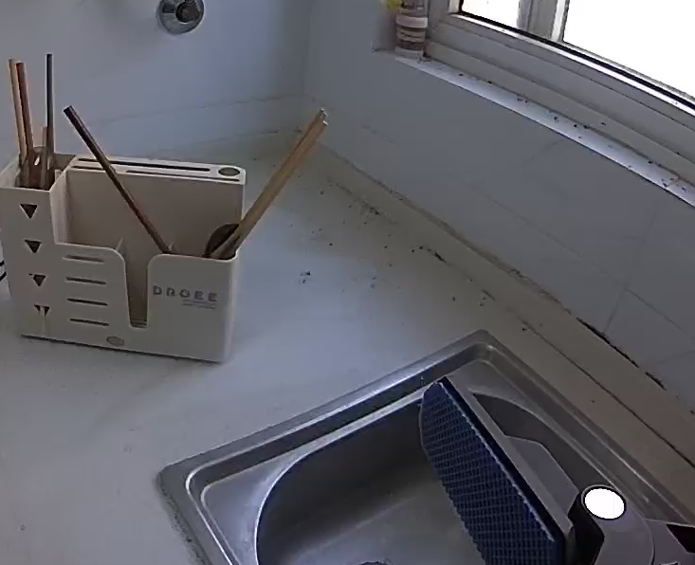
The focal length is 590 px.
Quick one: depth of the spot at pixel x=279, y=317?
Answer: It's about 61.1 centimeters away.
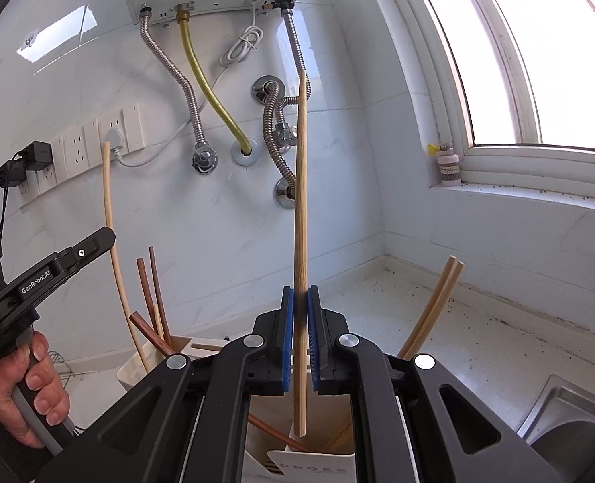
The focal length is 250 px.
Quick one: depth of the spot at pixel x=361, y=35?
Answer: It's about 38.8 centimeters away.
